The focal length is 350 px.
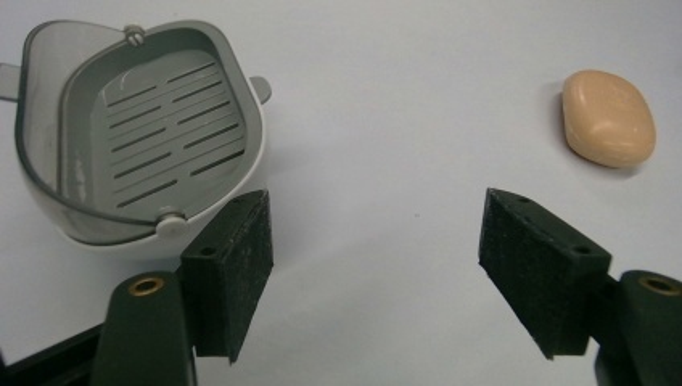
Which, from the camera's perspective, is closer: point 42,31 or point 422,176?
point 42,31

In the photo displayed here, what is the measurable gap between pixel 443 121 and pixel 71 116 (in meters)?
0.210

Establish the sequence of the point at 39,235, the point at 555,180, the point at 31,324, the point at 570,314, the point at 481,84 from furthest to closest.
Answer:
1. the point at 481,84
2. the point at 555,180
3. the point at 39,235
4. the point at 31,324
5. the point at 570,314

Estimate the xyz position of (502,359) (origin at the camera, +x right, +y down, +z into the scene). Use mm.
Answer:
(70, 72, 150)

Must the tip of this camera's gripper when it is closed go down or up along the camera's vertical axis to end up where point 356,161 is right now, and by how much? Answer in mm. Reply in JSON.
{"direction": "up", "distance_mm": 26}

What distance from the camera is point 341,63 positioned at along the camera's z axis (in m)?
0.266

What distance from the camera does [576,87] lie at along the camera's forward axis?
0.246 meters

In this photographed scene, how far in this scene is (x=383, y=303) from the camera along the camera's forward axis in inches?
6.28

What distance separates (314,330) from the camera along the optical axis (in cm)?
15.0

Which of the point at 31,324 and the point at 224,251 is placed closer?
the point at 224,251

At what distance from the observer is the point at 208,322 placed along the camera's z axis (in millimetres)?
69

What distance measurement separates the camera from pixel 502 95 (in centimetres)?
26.5

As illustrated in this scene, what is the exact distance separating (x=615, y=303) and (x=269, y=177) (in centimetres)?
16.2

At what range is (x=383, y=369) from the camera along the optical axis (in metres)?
0.143

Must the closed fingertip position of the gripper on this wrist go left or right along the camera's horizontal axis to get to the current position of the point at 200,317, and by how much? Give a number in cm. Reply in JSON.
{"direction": "left", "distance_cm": 3.7}

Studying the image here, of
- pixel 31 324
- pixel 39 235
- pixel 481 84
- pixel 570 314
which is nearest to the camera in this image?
pixel 570 314

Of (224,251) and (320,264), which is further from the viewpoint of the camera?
(320,264)

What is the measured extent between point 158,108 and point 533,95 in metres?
0.261

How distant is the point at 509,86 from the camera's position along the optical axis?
274 mm

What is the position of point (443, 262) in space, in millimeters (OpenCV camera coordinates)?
(51, 35, 175)

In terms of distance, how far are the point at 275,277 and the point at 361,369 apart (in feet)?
0.178

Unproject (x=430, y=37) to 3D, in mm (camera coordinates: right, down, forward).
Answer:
(78, -136, 303)

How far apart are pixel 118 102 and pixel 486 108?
0.232 metres

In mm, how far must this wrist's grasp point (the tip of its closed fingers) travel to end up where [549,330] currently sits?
58

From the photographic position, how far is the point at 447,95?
257 millimetres

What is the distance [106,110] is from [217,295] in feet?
0.502

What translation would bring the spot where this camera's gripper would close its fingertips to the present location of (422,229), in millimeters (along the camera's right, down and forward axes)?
(33, 12, 71)
